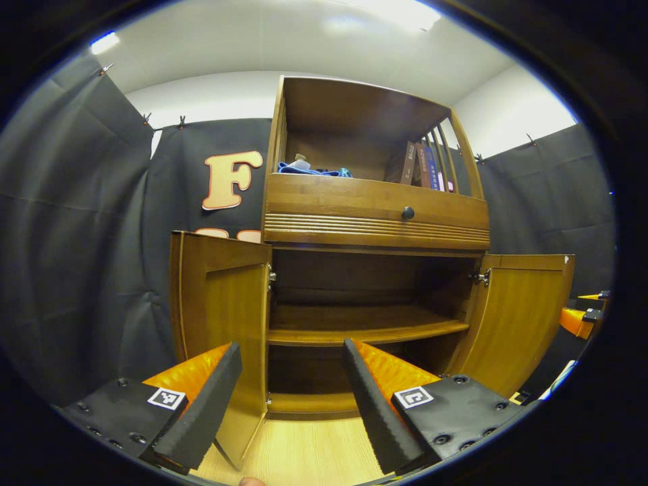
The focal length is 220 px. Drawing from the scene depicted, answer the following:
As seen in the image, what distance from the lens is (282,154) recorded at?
60.4cm

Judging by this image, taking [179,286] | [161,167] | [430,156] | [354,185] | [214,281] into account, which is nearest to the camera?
[179,286]

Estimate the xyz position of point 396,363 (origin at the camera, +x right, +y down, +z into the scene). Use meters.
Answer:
(0.047, 0.080, 0.106)

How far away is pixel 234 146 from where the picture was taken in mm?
898

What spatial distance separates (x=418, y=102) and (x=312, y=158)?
497mm

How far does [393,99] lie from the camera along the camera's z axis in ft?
1.759

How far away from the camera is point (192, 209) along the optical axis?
0.841m

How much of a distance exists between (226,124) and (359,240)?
102.5 cm

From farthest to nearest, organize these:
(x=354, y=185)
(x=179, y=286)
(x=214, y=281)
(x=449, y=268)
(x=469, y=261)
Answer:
(x=449, y=268) > (x=469, y=261) > (x=354, y=185) > (x=214, y=281) > (x=179, y=286)

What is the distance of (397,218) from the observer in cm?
42.8

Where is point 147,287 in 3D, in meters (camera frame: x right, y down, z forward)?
(-0.772, 0.226, 0.703)

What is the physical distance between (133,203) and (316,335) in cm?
95.6

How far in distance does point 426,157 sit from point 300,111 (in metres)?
0.490

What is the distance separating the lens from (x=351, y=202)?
1.382 ft

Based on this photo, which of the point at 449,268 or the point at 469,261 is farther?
the point at 449,268

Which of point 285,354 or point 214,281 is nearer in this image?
point 214,281

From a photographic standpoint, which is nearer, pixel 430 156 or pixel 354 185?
pixel 354 185

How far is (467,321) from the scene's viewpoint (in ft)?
1.561

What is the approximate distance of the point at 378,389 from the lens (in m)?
0.079

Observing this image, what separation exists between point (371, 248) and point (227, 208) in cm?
69.9

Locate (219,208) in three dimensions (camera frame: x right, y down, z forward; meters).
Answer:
(-0.457, -0.178, 0.857)

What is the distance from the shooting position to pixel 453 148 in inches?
42.35

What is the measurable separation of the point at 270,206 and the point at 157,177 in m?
0.844
